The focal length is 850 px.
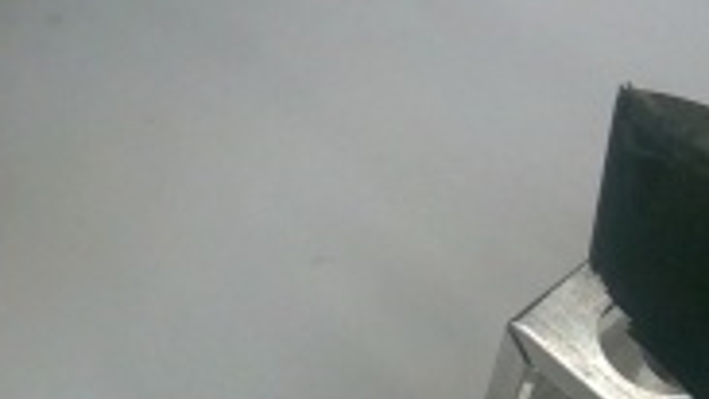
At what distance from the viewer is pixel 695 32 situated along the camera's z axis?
12.10 inches

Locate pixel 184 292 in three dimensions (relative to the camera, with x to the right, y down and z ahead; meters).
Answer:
(-0.048, 0.026, 0.233)

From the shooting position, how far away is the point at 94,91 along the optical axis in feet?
0.926

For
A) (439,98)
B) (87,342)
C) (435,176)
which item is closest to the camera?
(87,342)

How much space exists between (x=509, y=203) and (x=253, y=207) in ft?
0.247

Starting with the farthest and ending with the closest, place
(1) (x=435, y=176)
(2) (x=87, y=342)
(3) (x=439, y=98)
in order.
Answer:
(3) (x=439, y=98) > (1) (x=435, y=176) > (2) (x=87, y=342)

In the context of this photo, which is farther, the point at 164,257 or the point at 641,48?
the point at 641,48

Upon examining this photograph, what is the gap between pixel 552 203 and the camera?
25.7 centimetres

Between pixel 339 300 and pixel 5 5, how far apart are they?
18.3 centimetres

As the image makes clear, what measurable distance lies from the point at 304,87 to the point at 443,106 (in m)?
0.047

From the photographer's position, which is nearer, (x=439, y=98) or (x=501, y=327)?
(x=501, y=327)

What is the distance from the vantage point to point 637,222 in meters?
0.099

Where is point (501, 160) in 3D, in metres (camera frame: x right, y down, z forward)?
(0.044, -0.012, 0.267)

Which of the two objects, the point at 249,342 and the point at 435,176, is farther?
the point at 435,176

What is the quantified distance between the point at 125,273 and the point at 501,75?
14.1 cm

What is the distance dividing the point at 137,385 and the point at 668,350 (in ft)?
0.497

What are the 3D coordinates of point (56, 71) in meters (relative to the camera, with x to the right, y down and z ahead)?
(-0.106, -0.046, 0.287)

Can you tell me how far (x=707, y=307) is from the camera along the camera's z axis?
0.297ft

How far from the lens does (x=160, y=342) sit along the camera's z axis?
22.3 centimetres

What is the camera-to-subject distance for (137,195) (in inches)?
9.98

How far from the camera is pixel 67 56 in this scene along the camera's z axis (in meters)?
0.292

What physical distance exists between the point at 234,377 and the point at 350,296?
39 mm

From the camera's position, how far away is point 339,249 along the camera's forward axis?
9.63 inches
